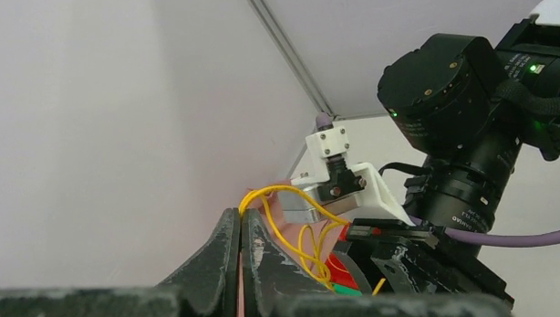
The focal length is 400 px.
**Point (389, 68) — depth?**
11 inches.

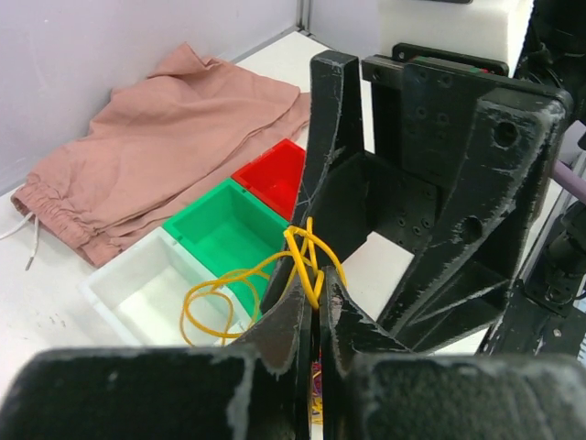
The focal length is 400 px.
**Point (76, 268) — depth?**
23 inches.

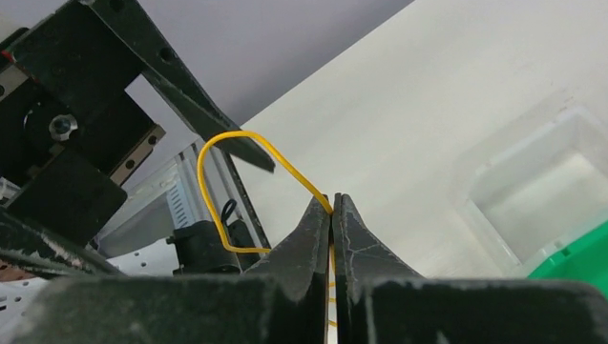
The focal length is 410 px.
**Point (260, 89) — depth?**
31 inches.

